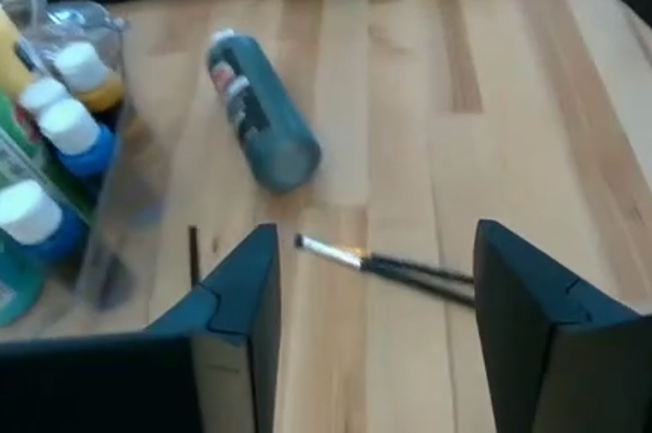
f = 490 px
Q: Would you mind estimating how wide the white cap at column 24, row 212 is? (in millimeters)
A: The real width of the white cap at column 24, row 212 is roughly 34 mm.
Q: Would you mind estimating how wide the dark teal-blue cylinder at column 279, row 145 is? (in millimeters)
A: The real width of the dark teal-blue cylinder at column 279, row 145 is roughly 45 mm.
Q: Distance of the dark teal-blue cylinder at column 279, row 145 from the lens? (in millimeters)
A: The image puts the dark teal-blue cylinder at column 279, row 145 at a depth of 320 mm.
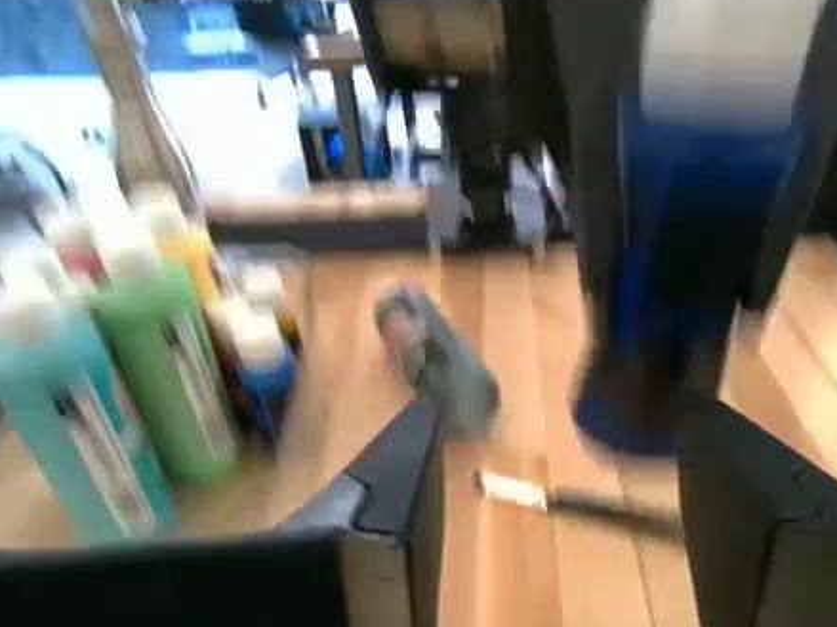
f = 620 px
Q: Distance of the white cap at column 260, row 343 from the lens? (in millimeters)
A: The image puts the white cap at column 260, row 343 at a depth of 360 mm.
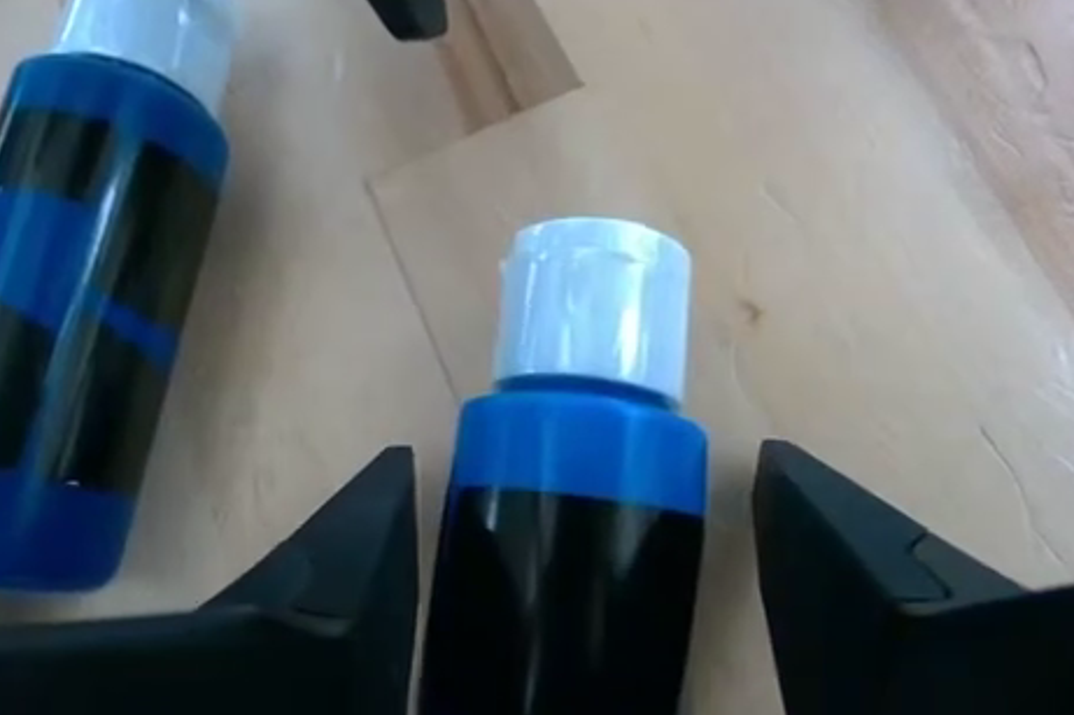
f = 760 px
Q: Distance of the white cap at column 597, row 273 from the lens? (in millimeters)
A: The image puts the white cap at column 597, row 273 at a depth of 97 mm.
